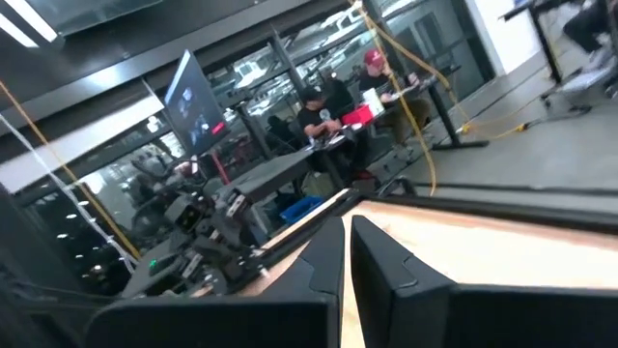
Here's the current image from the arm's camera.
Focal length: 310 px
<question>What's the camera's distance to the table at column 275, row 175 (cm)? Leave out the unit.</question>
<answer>115.4</answer>
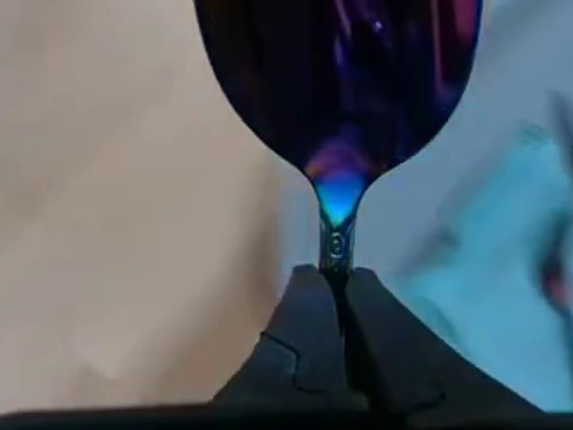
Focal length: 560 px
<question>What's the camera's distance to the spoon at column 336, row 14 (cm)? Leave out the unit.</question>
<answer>9.4</answer>
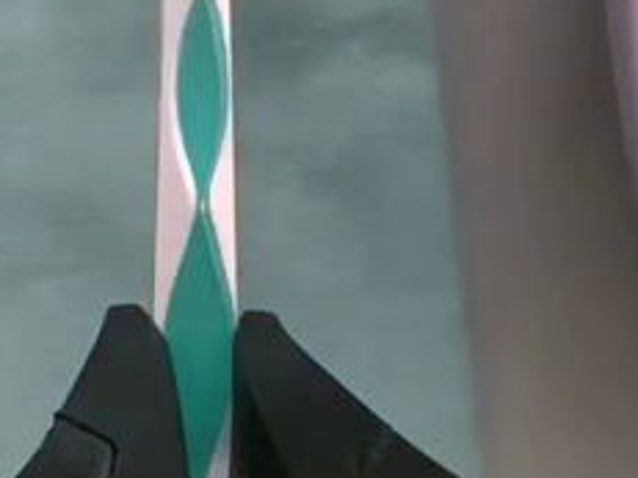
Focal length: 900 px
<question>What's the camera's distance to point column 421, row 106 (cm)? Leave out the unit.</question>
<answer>15.2</answer>
